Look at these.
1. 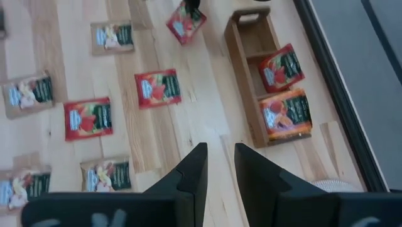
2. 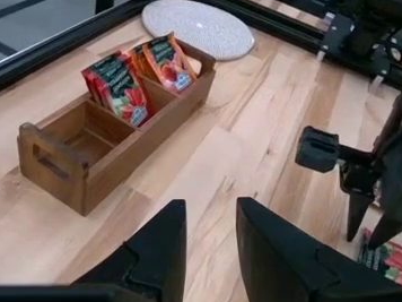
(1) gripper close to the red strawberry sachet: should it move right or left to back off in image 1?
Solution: Right.
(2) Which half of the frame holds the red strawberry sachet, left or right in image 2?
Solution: Right.
